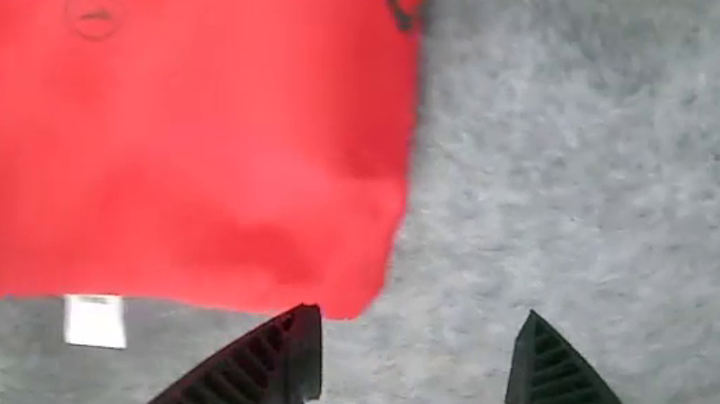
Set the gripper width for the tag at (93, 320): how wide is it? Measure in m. 0.019 m
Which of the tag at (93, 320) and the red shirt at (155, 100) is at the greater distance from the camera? the tag
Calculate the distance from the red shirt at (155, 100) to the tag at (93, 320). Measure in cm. 7.9 cm
